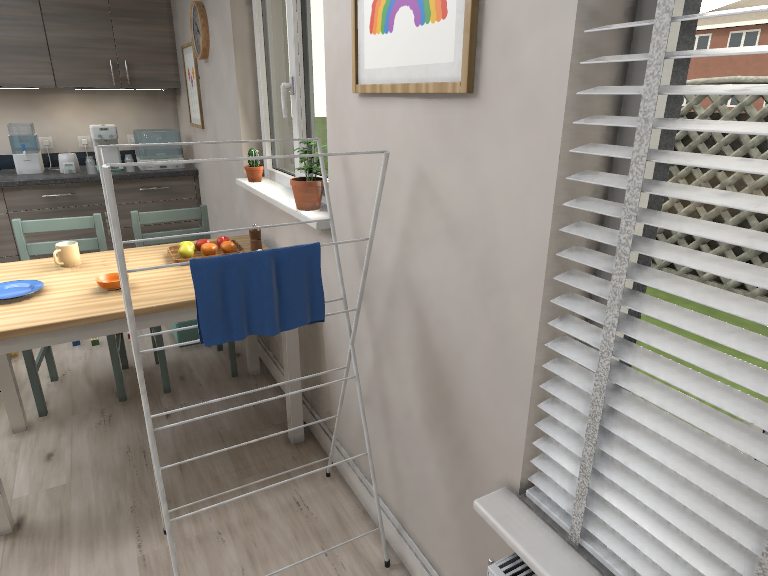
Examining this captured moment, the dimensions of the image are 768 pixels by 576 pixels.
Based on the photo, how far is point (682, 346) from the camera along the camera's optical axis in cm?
76.7

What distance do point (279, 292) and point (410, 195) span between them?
1.341 feet

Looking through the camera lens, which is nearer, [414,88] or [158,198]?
[414,88]

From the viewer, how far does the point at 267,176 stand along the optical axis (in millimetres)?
2672

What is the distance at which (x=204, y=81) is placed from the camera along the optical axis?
316.2 cm

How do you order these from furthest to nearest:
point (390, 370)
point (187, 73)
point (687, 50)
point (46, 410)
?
point (187, 73)
point (46, 410)
point (390, 370)
point (687, 50)

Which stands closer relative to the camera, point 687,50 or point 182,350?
point 687,50

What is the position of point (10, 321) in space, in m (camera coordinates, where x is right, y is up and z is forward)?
(-1.158, -0.104, 1.618)

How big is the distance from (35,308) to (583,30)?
177.8 cm

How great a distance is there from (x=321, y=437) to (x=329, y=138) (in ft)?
4.084

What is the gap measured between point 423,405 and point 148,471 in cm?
130.5

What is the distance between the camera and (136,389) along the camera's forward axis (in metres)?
2.660

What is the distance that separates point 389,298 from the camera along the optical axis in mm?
1499

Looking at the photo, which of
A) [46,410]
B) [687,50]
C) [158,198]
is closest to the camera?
[687,50]

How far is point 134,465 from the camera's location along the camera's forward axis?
2117 mm

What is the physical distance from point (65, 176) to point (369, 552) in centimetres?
314.8

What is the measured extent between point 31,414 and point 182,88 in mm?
2502

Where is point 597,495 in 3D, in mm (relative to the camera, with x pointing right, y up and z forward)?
(397, -386, 971)

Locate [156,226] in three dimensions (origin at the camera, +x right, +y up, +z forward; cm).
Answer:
(-166.6, 45.0, 382.2)

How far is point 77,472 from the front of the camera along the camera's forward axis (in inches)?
81.73

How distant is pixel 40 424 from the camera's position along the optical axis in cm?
237.5

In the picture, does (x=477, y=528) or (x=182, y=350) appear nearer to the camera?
(x=477, y=528)

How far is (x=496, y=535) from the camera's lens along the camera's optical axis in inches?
48.02
